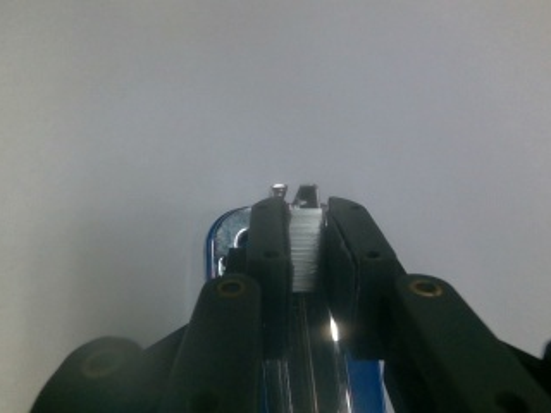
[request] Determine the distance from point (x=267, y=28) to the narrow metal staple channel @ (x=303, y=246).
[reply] ~147 mm
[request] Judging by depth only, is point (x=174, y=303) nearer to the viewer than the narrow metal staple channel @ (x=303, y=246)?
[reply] no
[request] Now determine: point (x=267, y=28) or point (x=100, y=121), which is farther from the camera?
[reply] point (x=267, y=28)
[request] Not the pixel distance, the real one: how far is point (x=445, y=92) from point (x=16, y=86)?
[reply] ~207 mm
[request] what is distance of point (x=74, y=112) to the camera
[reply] ~167 mm
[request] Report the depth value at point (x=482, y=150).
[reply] ~179 mm
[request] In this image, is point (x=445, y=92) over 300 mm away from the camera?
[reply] no
